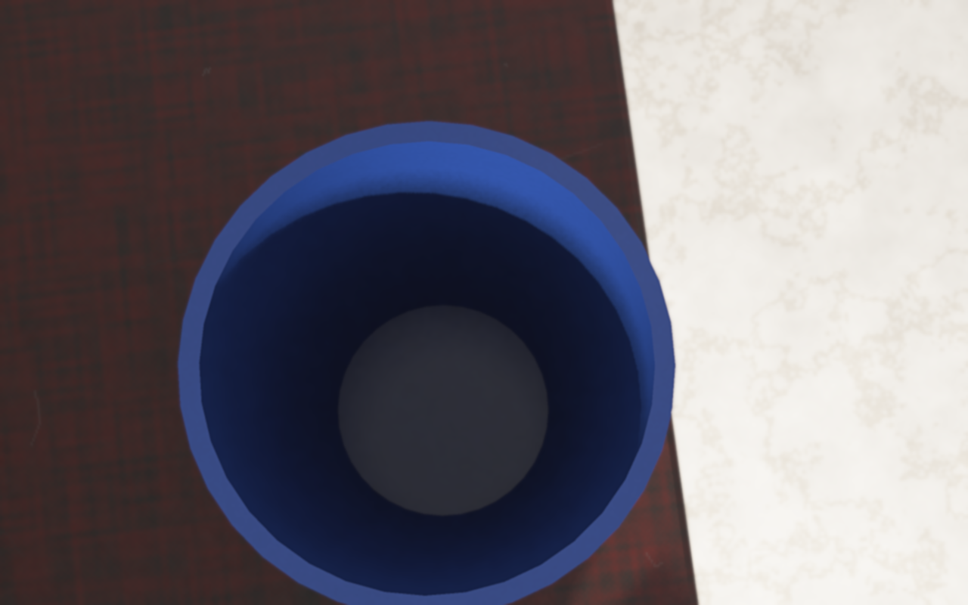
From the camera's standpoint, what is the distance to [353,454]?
1.049ft

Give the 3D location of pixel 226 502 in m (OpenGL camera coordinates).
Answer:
(-0.036, -0.028, -0.217)

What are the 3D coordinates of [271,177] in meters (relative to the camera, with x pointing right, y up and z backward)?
(-0.031, 0.018, -0.223)

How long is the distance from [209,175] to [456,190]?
0.102 meters

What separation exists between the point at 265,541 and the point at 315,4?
0.512 ft

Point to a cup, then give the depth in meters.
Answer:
(426,367), 0.322 meters

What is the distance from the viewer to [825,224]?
1273 mm

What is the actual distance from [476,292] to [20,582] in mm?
113

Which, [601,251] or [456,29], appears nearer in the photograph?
[601,251]

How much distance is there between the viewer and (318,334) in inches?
11.34

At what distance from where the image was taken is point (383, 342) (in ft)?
1.059

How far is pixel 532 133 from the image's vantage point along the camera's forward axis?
333 mm

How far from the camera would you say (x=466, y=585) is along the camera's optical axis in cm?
22.1

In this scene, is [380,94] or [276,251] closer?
[276,251]

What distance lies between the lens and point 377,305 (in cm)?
30.7

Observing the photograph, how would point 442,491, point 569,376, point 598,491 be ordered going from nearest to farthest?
point 598,491
point 569,376
point 442,491

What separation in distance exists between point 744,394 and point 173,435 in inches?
38.25

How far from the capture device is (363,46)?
33.6 centimetres
